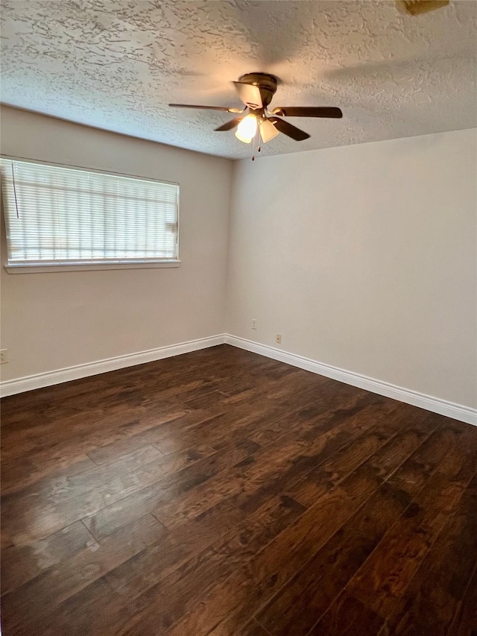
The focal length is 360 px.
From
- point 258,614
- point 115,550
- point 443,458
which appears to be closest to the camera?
point 258,614

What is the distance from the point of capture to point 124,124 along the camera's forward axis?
9.97 ft

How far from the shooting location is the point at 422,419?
3027 millimetres

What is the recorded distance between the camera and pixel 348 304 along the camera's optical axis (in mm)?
3623

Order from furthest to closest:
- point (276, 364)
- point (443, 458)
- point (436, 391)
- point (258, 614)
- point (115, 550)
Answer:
1. point (276, 364)
2. point (436, 391)
3. point (443, 458)
4. point (115, 550)
5. point (258, 614)

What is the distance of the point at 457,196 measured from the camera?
285 cm

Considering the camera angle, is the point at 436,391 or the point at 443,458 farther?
the point at 436,391

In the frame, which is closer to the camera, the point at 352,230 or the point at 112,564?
the point at 112,564

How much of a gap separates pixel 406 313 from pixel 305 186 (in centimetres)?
167

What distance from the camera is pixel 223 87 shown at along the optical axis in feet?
7.12

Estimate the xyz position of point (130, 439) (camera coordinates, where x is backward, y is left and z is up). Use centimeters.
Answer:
(-256, 77, -87)

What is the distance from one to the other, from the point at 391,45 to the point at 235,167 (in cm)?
297

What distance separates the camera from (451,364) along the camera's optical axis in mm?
3033

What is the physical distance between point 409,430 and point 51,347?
3175mm

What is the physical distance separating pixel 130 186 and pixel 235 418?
8.16 ft

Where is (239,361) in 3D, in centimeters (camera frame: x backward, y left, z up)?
(-420, -1, -52)

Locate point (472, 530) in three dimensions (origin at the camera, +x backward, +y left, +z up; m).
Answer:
(-1.88, -1.23, -1.12)

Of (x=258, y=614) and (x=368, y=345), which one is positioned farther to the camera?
(x=368, y=345)

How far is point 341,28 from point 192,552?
2.41 metres

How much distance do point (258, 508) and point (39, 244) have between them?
272 centimetres

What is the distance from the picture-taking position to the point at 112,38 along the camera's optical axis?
166 cm

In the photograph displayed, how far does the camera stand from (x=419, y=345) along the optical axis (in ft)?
10.5

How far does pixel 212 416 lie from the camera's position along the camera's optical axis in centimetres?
292
